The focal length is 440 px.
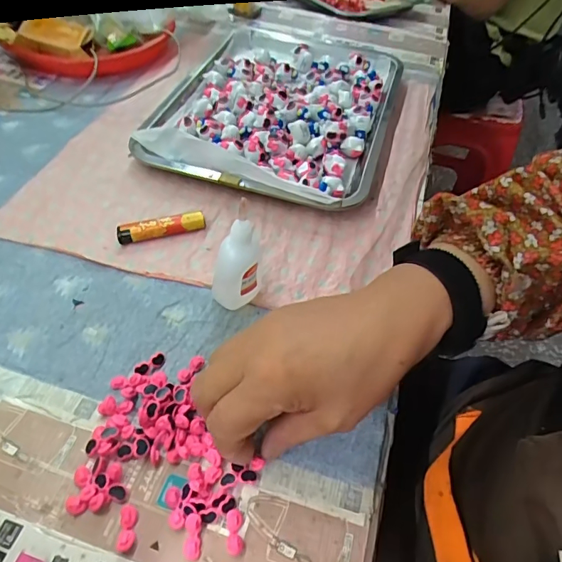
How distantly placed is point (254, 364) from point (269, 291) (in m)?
0.146

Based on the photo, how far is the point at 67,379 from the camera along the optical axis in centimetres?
32.4

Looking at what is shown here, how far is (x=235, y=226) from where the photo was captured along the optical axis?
0.321 m

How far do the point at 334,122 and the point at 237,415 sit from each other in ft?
1.174

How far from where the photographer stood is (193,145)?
18.14 inches

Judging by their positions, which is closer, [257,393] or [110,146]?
[257,393]

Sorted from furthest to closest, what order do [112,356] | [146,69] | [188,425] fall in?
[146,69] → [112,356] → [188,425]

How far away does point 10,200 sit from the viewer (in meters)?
0.434

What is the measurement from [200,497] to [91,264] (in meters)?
0.223

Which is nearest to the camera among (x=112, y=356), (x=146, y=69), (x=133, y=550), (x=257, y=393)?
(x=257, y=393)

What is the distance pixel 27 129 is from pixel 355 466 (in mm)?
500

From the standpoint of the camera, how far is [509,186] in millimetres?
283

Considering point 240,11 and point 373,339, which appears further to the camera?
point 240,11

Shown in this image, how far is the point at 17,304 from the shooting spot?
0.357 metres

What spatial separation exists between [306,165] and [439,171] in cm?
104.4

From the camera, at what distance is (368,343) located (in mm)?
240

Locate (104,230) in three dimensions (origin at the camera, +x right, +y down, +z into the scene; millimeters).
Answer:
(-167, -47, 414)

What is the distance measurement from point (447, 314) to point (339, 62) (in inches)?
17.32

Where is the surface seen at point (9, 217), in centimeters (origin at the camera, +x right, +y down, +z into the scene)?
(-25.9, -6.1, 42.0)

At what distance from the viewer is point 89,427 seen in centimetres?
30.2

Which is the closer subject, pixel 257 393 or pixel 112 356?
pixel 257 393

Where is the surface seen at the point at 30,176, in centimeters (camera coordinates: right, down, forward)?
(-25.9, -10.8, 45.5)

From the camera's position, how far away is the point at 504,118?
1.044 meters
